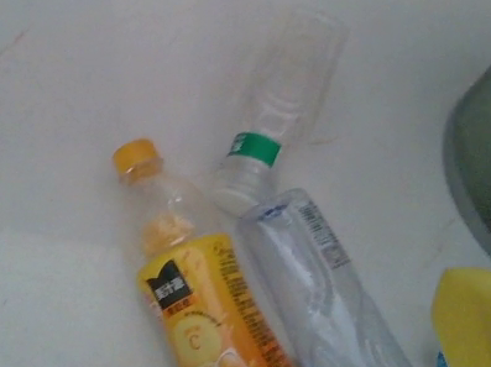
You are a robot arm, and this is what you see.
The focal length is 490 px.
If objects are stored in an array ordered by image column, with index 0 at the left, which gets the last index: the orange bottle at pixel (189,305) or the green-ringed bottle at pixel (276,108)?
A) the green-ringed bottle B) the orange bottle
A
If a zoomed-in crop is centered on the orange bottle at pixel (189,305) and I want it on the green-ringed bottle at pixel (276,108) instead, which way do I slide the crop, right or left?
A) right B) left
A
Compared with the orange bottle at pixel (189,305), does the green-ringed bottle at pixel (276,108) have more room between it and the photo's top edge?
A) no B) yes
A
